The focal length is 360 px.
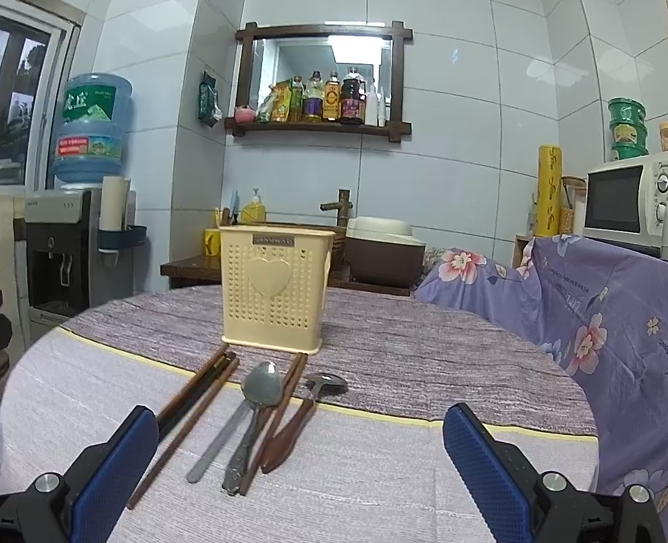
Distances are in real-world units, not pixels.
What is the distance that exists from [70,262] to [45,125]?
0.59 metres

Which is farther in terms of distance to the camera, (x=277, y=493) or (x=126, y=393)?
(x=126, y=393)

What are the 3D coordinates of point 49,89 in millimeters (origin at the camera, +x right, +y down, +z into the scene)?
(-1034, -732, 886)

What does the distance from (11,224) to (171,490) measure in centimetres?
120.7

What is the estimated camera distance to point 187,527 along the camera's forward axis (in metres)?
0.15

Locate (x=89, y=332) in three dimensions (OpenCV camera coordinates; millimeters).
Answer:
(-349, 81, 417)

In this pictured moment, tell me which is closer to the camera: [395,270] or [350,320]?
[350,320]

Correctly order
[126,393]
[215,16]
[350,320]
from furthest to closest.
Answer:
1. [215,16]
2. [350,320]
3. [126,393]

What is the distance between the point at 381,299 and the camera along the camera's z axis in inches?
30.64

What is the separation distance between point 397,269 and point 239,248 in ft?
2.00

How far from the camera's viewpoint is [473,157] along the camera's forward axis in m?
1.34

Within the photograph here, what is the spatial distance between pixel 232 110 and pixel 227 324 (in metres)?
1.27

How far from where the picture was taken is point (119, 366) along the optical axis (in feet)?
1.11

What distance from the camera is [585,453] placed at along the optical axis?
0.24 meters

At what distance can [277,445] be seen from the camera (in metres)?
0.24

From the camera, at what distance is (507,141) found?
4.300ft

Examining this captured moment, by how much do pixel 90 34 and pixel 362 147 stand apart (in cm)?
128.5

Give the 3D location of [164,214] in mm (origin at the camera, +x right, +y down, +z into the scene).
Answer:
(-568, -206, 1100)

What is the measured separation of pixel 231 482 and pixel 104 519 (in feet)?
0.54

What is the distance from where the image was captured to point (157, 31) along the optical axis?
1.01 metres

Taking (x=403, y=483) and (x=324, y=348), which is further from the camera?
(x=324, y=348)

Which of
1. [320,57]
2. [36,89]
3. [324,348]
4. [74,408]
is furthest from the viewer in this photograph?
[320,57]

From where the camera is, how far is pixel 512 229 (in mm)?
1361
